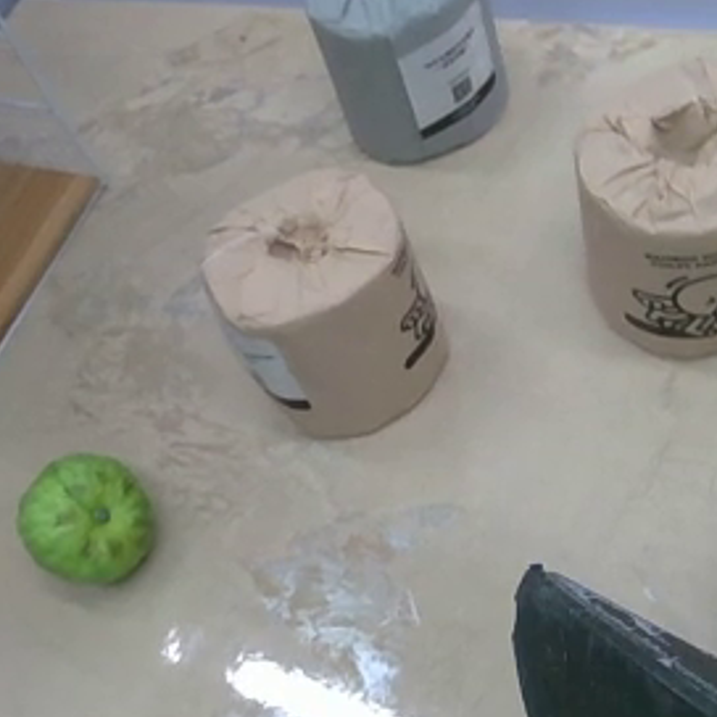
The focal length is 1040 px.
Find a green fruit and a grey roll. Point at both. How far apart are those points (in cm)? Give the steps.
Green fruit: at (85, 510), depth ≈ 56.1 cm
Grey roll: at (396, 1), depth ≈ 59.1 cm
Difference in the image plane ≈ 33.8 cm
Depth difference = 59.1 - 56.1 = 3.0 cm
Distance = √(difference in the image plane² + depth difference²) = √(33.8² + 3.0²) = 33.9 cm
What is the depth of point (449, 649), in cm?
52.0
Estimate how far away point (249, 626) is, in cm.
56.5
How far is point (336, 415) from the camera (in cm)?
57.9
